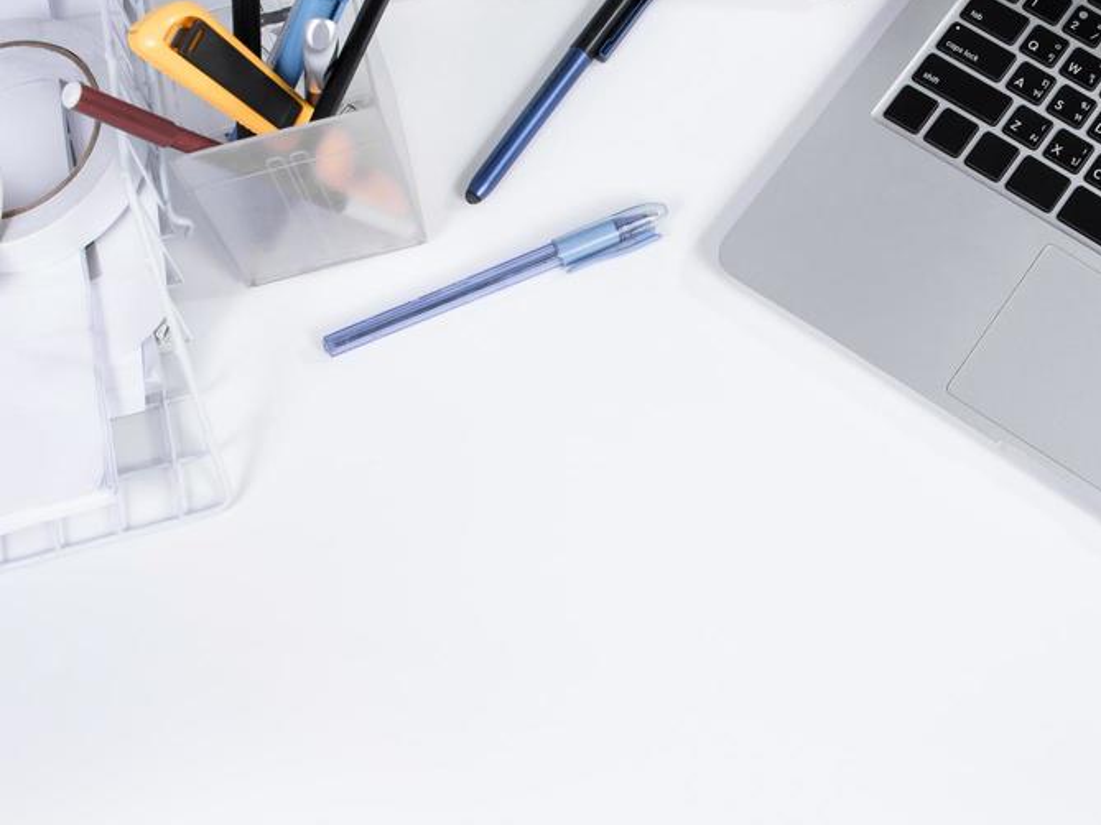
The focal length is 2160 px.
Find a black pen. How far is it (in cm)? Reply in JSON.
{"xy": [571, 68], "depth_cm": 88.4}
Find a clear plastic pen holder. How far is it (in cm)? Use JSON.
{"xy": [297, 167], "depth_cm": 80.4}
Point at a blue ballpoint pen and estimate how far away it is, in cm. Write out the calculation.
Pixel: (511, 274)
Edges: (323, 346), (665, 211)
Size in pixels = √((665 − 323)² + (346 − 211)²) = 368 px
Physical size ≈ 14.7 cm
Depth = focal length × physical size / size in pixels = 2160 × 14.7 / 368 = 86.3 cm
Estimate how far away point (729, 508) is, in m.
0.84
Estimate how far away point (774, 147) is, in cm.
88.3
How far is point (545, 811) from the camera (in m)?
0.81
